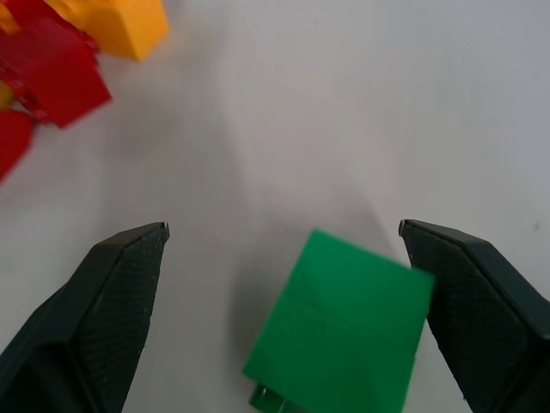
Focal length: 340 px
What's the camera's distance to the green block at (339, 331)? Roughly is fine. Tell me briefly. Looks like 77 mm.
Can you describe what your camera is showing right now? My two black gripper fingers are over a pale surface, with a green block near the right finger and some red and orange-yellow toy pieces at the top left.
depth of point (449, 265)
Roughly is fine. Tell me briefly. Roughly 77 mm.
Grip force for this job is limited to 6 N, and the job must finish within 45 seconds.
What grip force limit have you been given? 6 N
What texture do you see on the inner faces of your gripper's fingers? Fine, grid-like texture
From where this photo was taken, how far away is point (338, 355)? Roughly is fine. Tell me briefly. Looks like 74 mm.
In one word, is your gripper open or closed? Open
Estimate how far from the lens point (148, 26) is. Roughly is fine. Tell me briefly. Its depth is about 181 mm.
